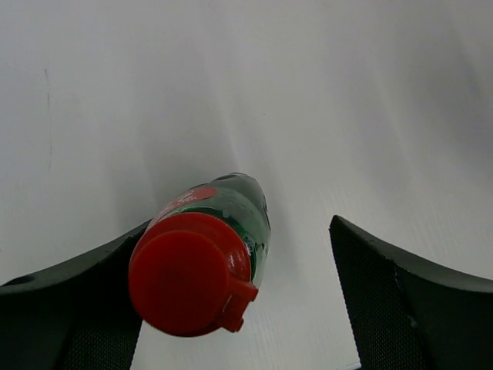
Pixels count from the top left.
Along the camera's viewing axis, the red cap is 3in out.
